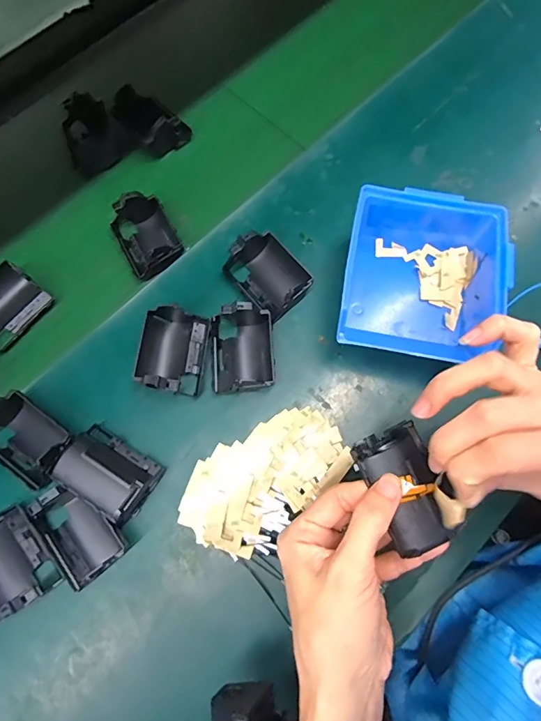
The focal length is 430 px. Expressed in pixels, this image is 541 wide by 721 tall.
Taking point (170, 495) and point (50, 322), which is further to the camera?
point (50, 322)

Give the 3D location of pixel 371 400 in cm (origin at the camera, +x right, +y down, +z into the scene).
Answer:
(8.8, 3.5, 37.1)

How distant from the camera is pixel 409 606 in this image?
33.1cm

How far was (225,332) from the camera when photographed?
381 mm

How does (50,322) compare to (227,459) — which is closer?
(227,459)

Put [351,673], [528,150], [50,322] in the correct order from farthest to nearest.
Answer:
[528,150] > [50,322] > [351,673]

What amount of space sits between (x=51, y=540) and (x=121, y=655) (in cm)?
10.1

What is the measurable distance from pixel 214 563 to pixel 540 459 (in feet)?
0.80

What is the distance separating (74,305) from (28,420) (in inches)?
4.41

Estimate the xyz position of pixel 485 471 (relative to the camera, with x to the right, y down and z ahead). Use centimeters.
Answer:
(10.4, 5.3, 20.6)

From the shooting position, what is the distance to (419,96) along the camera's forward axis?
0.46 metres

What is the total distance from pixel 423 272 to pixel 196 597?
33.7 cm

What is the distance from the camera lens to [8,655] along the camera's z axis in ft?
1.05

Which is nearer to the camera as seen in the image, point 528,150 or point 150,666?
point 150,666

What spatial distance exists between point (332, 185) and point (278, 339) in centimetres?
17.3

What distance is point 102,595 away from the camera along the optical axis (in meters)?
0.33

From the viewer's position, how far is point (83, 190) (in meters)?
0.44

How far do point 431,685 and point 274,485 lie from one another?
17.5 cm

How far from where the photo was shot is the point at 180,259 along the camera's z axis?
0.41 metres

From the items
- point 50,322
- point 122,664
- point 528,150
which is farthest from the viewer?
point 528,150

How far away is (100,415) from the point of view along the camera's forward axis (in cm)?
36.0

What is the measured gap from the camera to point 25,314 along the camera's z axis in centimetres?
39.9

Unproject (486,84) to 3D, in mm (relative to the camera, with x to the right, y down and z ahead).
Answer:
(234, -297, 460)
